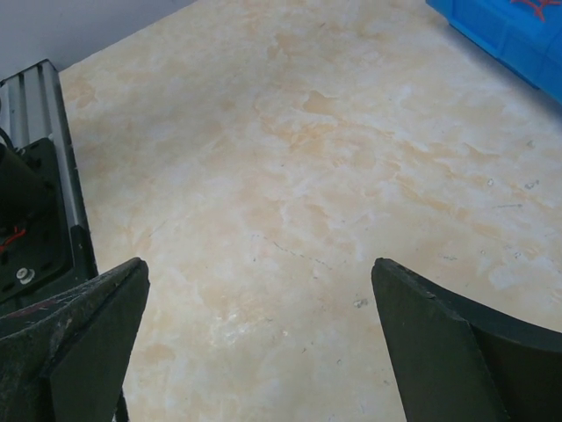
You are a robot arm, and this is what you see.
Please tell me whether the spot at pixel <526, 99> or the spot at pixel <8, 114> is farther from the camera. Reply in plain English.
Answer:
The spot at pixel <8, 114> lies farther out.
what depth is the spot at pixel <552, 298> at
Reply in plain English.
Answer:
22.0 centimetres or so.
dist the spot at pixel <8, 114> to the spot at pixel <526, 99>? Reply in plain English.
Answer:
approx 59.1 centimetres
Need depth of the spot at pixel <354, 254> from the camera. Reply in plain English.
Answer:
The depth is 26.5 centimetres.
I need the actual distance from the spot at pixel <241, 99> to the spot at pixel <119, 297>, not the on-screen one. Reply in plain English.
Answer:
About 31.2 centimetres apart.
